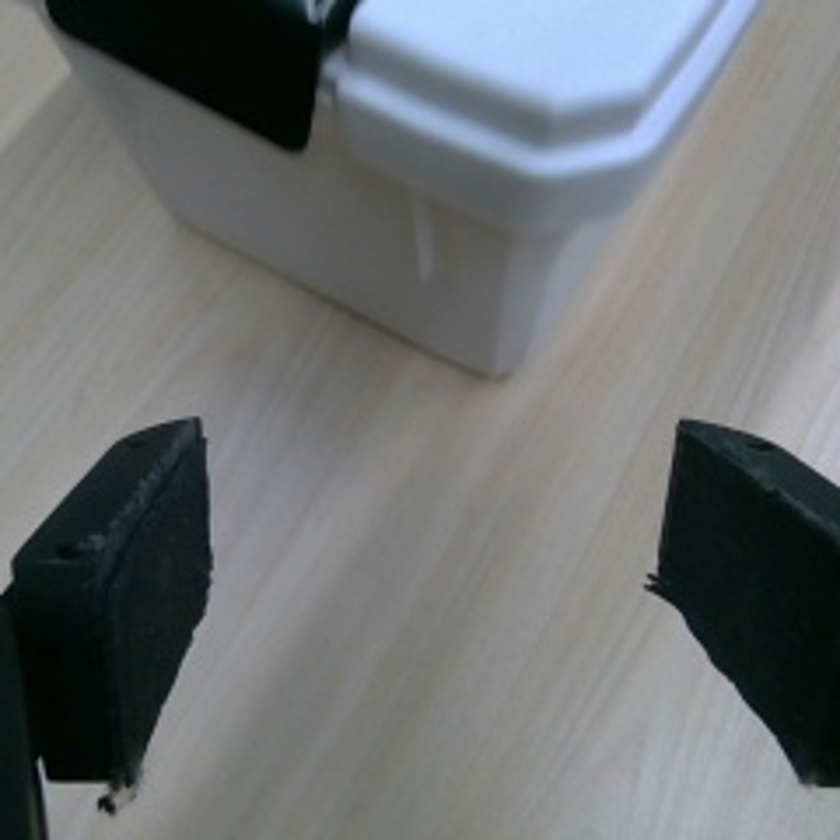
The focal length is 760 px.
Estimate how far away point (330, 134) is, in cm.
17.1
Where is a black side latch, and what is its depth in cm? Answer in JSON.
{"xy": [232, 50], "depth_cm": 14.4}
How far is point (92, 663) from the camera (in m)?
0.069
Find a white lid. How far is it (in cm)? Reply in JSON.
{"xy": [516, 99], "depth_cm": 12.9}
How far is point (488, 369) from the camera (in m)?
0.251
